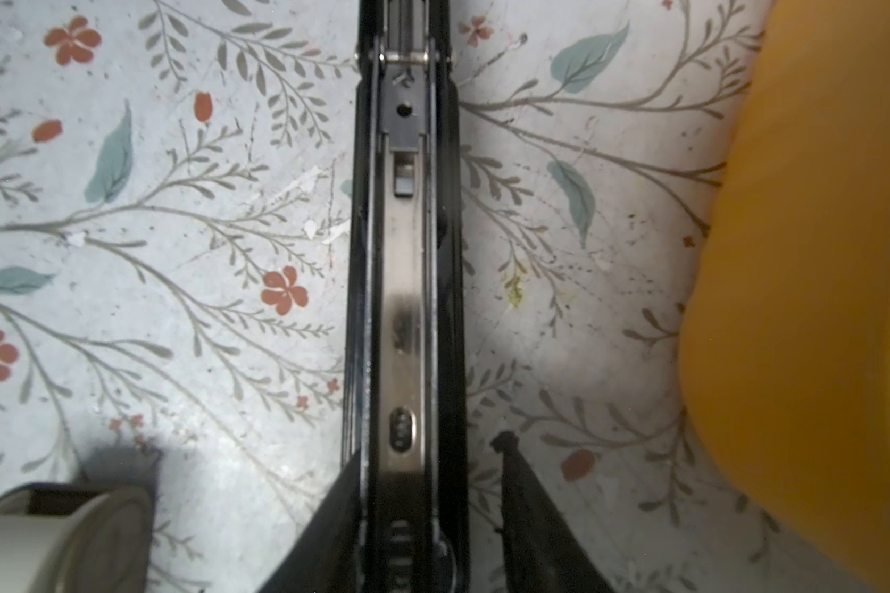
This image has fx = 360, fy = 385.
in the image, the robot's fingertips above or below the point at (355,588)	Above
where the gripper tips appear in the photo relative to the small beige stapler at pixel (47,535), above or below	Above
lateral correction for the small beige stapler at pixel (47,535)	Left
